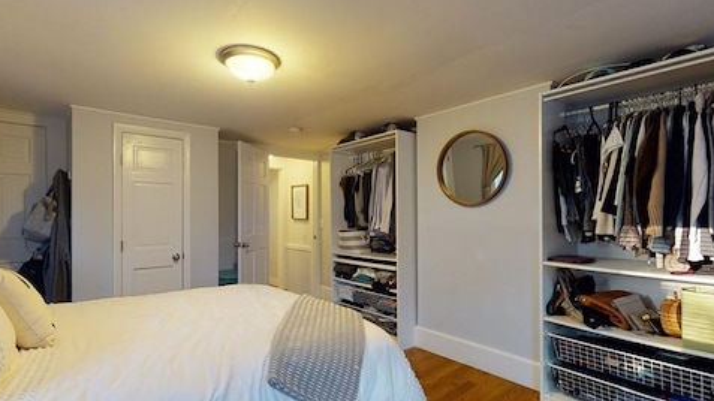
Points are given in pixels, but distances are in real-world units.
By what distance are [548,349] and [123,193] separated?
11.2 ft

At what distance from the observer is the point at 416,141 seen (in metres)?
3.36

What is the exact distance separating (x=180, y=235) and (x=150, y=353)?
2.23m

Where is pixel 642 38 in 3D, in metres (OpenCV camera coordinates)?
(1.42, -0.81, 1.92)

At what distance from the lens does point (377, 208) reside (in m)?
3.52

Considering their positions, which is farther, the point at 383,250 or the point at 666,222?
the point at 383,250

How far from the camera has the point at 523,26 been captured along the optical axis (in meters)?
1.77

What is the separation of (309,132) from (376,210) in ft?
3.59

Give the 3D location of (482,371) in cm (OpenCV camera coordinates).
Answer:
(96, 134, 278)

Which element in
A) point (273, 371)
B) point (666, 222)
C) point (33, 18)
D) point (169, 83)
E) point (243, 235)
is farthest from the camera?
point (243, 235)

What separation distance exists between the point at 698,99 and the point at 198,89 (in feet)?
9.34

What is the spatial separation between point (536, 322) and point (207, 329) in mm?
2215

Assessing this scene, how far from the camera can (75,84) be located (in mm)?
2287

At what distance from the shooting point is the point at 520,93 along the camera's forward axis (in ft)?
8.74

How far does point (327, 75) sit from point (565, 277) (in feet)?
6.50

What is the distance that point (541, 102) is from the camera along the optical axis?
2.30m

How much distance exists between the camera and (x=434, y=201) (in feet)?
10.5

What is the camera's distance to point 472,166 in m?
2.95

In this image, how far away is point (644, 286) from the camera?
2.29m

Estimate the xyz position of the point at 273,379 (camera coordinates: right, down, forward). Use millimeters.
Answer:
(-288, 607, 1165)

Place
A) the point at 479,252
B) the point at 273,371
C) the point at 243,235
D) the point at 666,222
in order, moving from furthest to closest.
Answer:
the point at 243,235, the point at 479,252, the point at 666,222, the point at 273,371

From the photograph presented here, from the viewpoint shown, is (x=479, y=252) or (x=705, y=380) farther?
(x=479, y=252)

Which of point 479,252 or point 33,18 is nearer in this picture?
point 33,18
